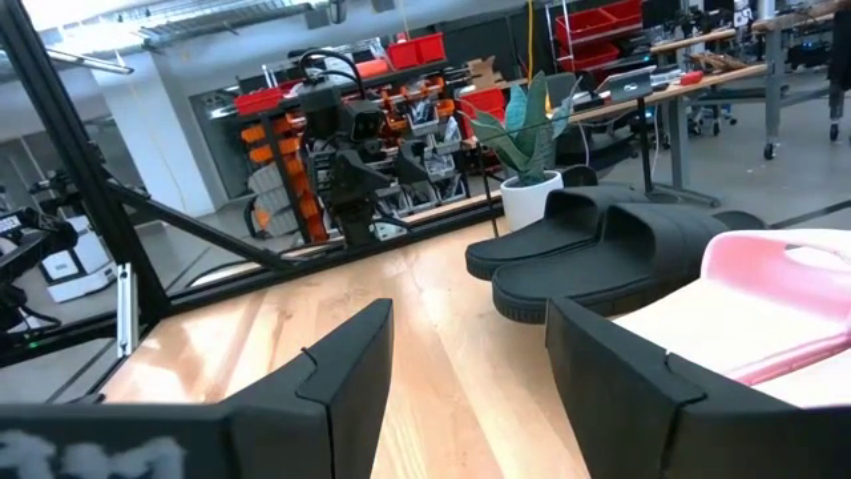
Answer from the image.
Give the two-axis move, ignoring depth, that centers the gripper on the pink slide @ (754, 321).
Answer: right 18.6cm, down 7.8cm
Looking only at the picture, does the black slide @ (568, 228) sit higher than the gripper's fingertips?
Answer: yes
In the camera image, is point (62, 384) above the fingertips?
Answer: no
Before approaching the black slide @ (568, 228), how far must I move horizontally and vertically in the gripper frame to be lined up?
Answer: right 13.9cm, down 9.1cm
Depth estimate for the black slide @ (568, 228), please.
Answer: approximately 45.8cm
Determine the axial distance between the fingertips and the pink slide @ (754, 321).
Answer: approximately 12.7cm
